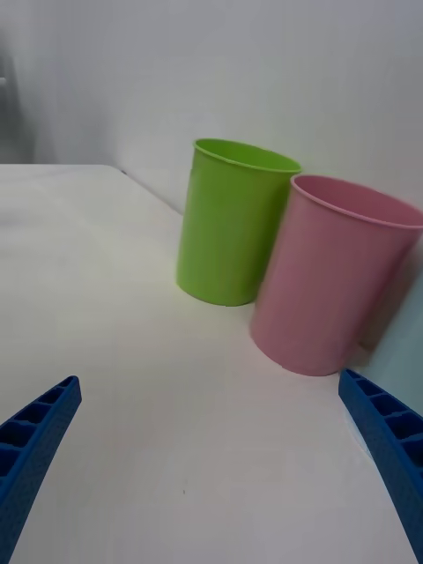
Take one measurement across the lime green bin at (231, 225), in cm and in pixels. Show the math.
True size ≈ 26.6 cm
Edge pixels: (203, 300), (250, 145)
Size in the image = √((250 − 203)² + (300 − 145)²) = 162 px
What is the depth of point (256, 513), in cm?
29.6
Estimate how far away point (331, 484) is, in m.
0.332
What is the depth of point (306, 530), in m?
0.292
